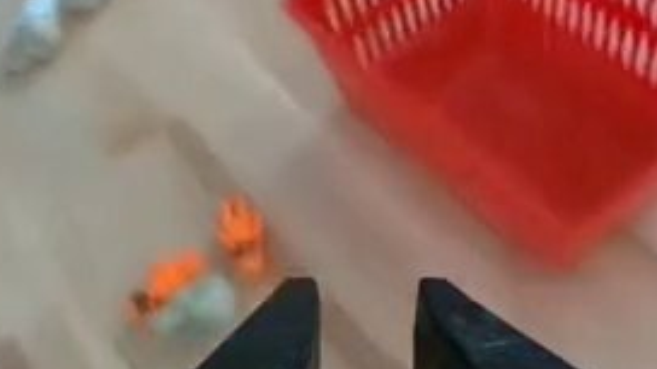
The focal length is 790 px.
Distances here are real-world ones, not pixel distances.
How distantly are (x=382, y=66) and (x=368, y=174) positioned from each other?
0.055m

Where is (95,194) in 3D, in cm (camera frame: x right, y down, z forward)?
(-10.2, 0.4, 34.2)

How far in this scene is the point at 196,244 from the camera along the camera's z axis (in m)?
0.317

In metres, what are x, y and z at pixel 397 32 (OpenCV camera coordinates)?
(0.030, -0.066, 0.345)

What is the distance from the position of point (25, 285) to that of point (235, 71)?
0.437ft

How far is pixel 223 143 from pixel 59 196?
3.00 inches

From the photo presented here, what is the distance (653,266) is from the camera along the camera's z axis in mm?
277

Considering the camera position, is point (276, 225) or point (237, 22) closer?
point (276, 225)

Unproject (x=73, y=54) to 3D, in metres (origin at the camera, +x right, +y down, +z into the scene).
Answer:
(-0.129, -0.066, 0.396)

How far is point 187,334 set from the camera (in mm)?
291

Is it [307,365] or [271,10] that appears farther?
[271,10]

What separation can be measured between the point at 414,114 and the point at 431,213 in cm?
5.1

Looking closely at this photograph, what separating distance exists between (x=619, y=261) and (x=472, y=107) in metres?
0.088

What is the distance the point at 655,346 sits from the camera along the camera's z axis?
0.261m

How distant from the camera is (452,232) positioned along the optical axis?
0.982 ft

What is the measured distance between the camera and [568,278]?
0.280 m

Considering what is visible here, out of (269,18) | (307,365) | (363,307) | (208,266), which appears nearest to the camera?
(307,365)

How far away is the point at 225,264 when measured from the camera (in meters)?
0.309

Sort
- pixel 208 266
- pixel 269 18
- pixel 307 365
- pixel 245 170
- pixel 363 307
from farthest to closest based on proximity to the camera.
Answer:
pixel 269 18 → pixel 245 170 → pixel 208 266 → pixel 363 307 → pixel 307 365

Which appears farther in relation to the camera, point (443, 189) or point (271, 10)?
point (271, 10)

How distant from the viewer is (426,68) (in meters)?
0.345

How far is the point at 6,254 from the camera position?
33.2cm

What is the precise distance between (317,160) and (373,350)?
88mm
